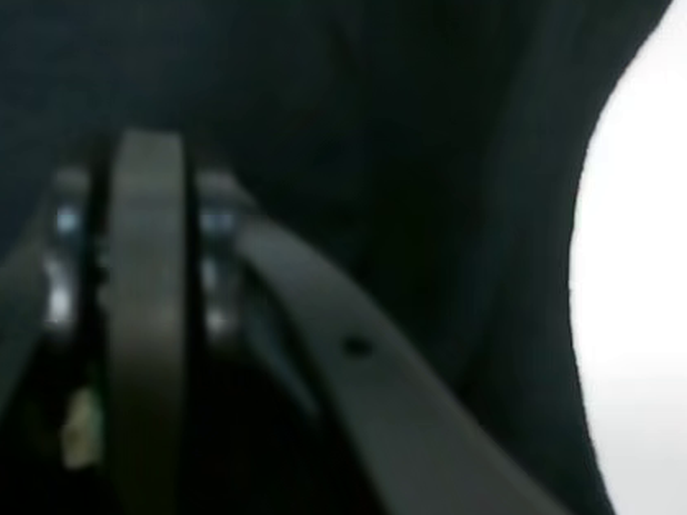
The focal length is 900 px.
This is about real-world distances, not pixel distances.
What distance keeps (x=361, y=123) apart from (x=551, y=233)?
39 mm

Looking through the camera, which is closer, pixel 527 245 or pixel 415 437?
pixel 415 437

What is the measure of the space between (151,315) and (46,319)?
0.038 ft

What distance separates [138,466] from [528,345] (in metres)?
0.09

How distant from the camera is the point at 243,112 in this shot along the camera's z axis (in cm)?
16.4

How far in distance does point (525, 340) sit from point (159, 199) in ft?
0.28

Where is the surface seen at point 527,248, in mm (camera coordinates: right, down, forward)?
(31, -1, 167)

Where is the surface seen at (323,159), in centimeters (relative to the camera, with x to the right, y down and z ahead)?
(-0.4, -1.7, 16.3)

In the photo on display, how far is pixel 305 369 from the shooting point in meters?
0.09

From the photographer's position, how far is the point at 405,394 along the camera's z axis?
80 mm

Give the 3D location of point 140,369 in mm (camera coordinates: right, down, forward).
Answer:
(-21, 12, 92)

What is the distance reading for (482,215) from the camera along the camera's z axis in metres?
0.16

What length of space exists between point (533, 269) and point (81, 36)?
0.09 meters

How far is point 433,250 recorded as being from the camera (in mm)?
163

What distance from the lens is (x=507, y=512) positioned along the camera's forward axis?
0.224 ft

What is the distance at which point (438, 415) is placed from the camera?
78 mm

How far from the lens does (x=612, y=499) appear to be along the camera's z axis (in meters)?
0.18

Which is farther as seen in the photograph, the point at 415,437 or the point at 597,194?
the point at 597,194

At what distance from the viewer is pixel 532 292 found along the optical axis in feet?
0.55
